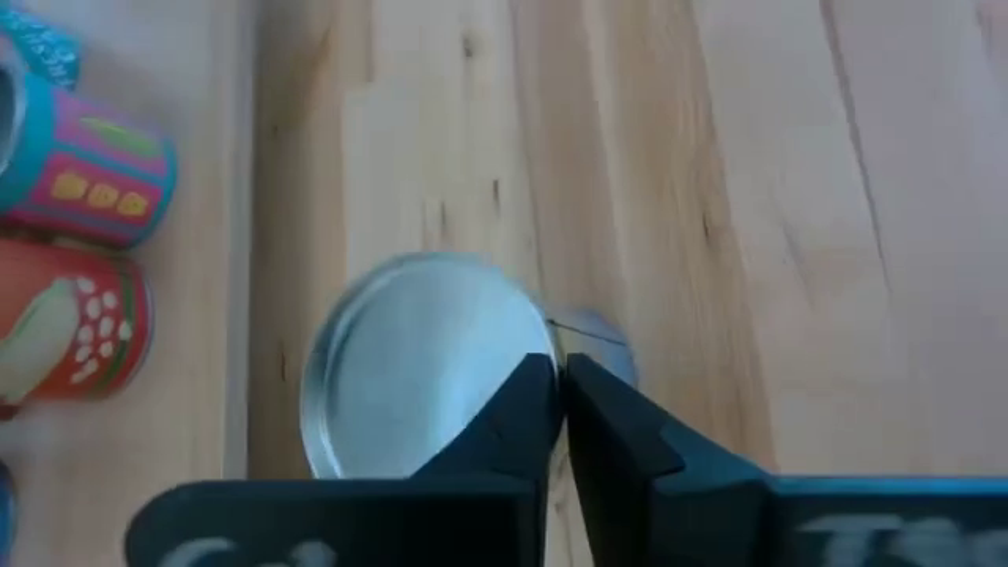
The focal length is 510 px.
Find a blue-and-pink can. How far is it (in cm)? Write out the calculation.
Pixel: (88, 166)
Edges: (61, 233), (92, 103)
Size in the image = sqrt((92 - 61)^2 + (233 - 103)^2) = 134 px
Actual size ≈ 5.5 cm
Depth = focal length * actual size / size in the image = 510 * 5.5 / 134 = 20.9 cm
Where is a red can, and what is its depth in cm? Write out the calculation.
Pixel: (74, 296)
Edges: (76, 251), (76, 399)
Size in the image = 399 - 251 = 148 px
Actual size ≈ 6.2 cm
Depth = focal length * actual size / size in the image = 510 * 6.2 / 148 = 21.4 cm
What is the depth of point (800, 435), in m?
0.170
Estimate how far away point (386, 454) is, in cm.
11.4
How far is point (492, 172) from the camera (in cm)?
22.5
